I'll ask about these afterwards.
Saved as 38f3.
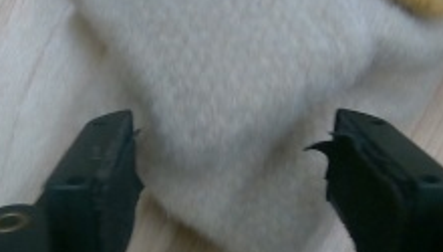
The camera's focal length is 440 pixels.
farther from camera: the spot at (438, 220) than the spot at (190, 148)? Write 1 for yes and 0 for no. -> 0
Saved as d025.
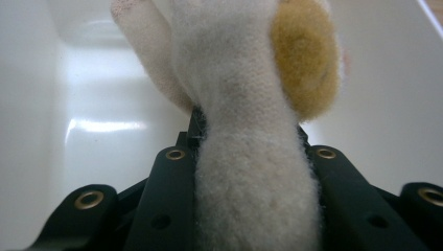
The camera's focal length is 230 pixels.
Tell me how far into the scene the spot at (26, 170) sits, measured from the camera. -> 13.1 centimetres.
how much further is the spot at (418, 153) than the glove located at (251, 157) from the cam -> 14.8 centimetres.
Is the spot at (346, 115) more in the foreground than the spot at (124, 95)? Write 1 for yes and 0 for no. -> 0
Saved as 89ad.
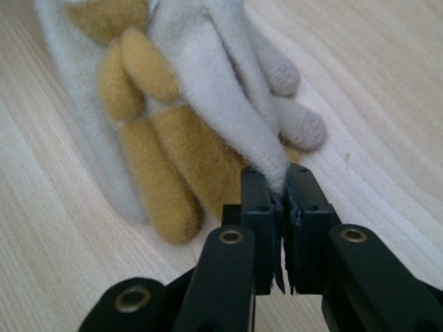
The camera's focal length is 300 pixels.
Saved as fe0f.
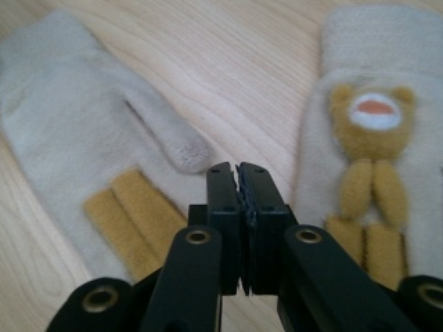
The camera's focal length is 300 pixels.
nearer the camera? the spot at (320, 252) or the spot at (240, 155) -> The spot at (320, 252).
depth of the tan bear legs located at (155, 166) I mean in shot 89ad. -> 12.7 centimetres.
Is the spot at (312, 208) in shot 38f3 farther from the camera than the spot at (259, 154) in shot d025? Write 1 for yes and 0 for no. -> 1
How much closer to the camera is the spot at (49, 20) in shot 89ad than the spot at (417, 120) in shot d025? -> 12.5 centimetres.
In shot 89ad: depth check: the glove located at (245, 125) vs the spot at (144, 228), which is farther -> The spot at (144, 228).
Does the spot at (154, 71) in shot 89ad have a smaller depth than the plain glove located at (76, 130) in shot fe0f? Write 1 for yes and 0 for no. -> 1
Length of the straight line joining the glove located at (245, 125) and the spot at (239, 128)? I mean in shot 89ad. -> 0.3 centimetres.
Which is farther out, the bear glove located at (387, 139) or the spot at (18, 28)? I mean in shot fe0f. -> The spot at (18, 28).
